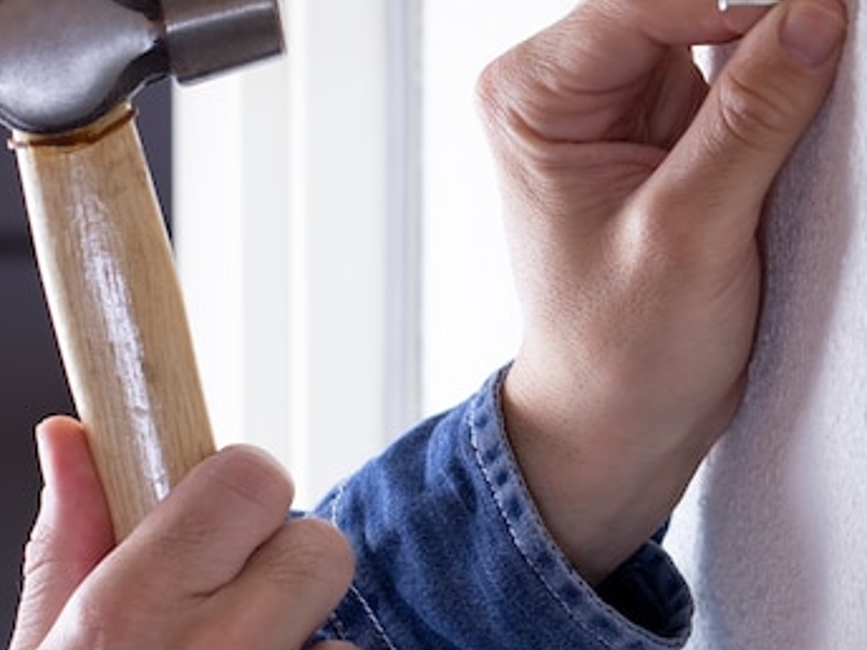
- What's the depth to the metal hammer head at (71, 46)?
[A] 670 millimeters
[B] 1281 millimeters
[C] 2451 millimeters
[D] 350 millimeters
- [A]
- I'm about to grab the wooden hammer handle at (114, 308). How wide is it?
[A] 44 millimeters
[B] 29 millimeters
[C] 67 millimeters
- [B]
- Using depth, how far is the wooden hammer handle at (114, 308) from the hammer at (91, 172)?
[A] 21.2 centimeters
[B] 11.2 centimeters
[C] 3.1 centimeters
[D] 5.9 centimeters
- [C]
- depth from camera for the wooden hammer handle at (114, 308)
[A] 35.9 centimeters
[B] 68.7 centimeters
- [B]
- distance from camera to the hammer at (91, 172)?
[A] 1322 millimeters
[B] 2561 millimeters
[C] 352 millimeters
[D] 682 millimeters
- [D]
